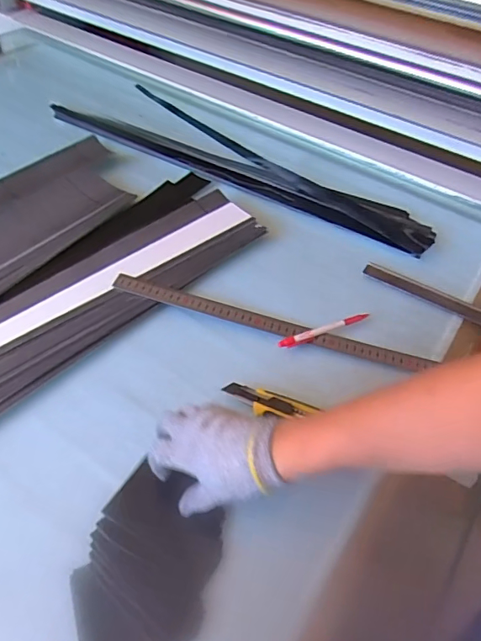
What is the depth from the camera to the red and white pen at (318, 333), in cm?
61.7
